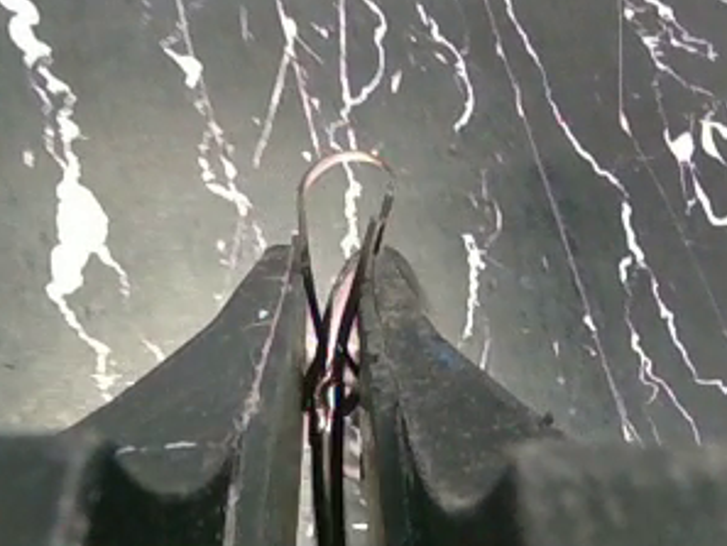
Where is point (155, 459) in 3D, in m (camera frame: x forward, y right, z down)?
(0.073, -0.015, 0.014)

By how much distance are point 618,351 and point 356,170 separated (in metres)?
0.084

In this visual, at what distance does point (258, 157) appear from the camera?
0.244 metres

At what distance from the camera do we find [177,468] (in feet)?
0.229

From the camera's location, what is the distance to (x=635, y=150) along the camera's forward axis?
27.9 cm

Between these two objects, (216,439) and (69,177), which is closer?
(216,439)

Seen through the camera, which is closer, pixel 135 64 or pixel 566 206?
pixel 135 64

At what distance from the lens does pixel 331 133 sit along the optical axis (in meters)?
0.252

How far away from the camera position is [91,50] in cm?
23.9

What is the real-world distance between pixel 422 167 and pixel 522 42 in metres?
0.054

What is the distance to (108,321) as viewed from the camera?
0.222m

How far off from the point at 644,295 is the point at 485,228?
0.159 feet

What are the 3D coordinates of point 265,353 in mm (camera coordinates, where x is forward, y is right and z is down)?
(102, -10, 8)

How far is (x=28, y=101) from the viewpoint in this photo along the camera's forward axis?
230mm

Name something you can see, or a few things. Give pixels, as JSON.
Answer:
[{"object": "keyring", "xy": [341, 189]}]

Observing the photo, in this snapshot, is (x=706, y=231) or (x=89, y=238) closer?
(x=89, y=238)

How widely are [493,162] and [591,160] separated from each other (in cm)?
3.1

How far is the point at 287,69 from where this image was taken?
25.3 centimetres
